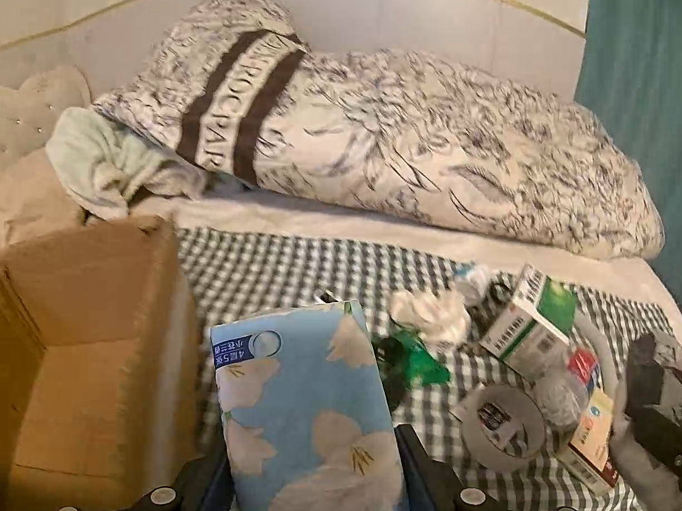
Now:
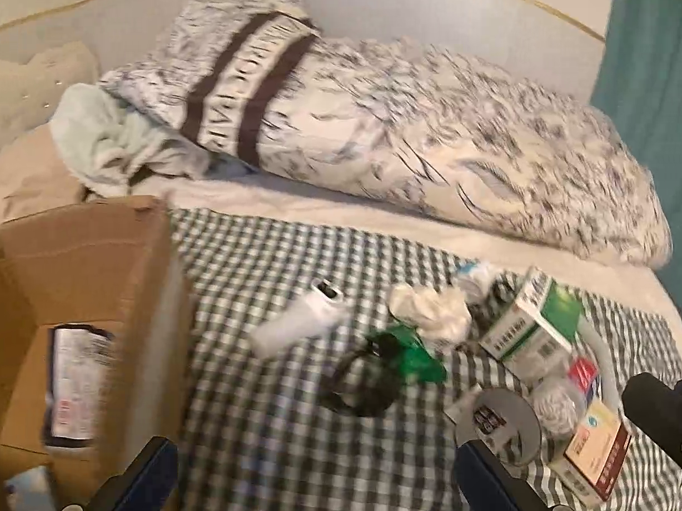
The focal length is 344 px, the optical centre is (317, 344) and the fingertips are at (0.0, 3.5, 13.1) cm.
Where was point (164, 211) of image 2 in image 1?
[170, 230]
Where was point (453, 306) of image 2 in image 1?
[452, 309]
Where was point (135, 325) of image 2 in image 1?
[150, 340]
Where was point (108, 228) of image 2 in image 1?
[114, 247]
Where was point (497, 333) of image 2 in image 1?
[496, 332]
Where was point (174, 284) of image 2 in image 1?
[182, 301]
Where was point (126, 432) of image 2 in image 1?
[146, 443]
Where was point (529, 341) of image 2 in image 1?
[528, 338]
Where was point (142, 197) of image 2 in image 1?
[146, 217]
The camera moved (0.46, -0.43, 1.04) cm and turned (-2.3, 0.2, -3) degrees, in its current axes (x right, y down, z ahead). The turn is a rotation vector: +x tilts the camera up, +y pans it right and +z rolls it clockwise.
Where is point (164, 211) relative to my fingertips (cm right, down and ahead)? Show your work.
Same point in image 1: (170, 230)
Lens distortion: too large to triangulate
Estimated depth ~ 23.3 cm
Right of the camera ~ -11.9 cm
Down from the camera ~ -10.3 cm
From the fingertips = (right, down, depth) - fingertips = (-11.9, -10.3, 23.3) - (0.0, 3.5, 13.1) = (-11.9, -13.8, 10.2) cm
Between the fingers? no
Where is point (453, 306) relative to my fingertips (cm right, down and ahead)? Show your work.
Same point in image 1: (452, 309)
Lens distortion: small
Without the rotation = (452, 309) rotated by (2.3, -0.2, 3) degrees = (453, 302)
Parallax in y = 302 - 306 = -4 px, too small to triangulate
Estimated depth ~ 32.6 cm
Right of the camera ~ 13.8 cm
Down from the camera ~ -3.8 cm
From the fingertips = (right, down, depth) - fingertips = (13.8, -3.8, 32.6) - (0.0, 3.5, 13.1) = (13.8, -7.3, 19.5) cm
Between the fingers? no
